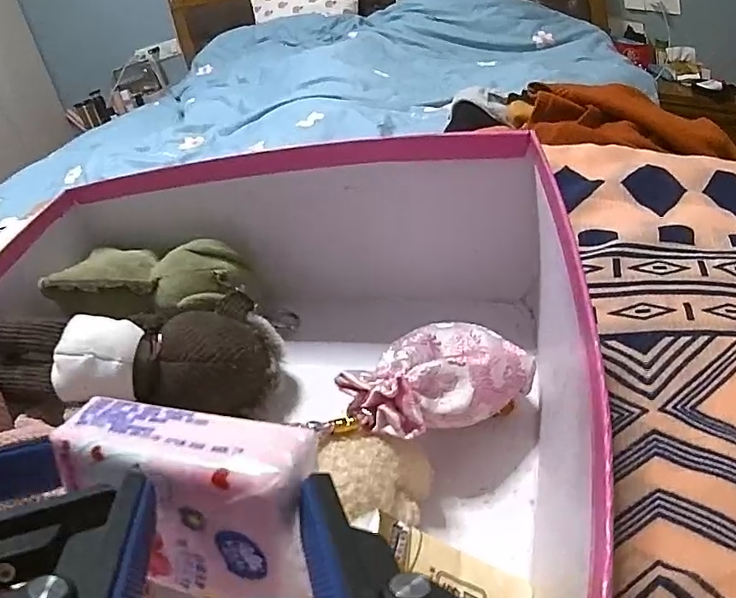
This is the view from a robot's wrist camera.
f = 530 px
farther of pixel (x=129, y=307) and pixel (x=264, y=101) = pixel (x=264, y=101)
pixel (x=497, y=447) / pixel (x=264, y=101) distance (centimetres) = 118
pixel (x=426, y=503) to pixel (x=38, y=163) dist (centimetres) = 134
z offset pixel (x=599, y=72) from pixel (x=426, y=503) (centimetres) = 84
range to pixel (x=402, y=489) (centimetres) = 19
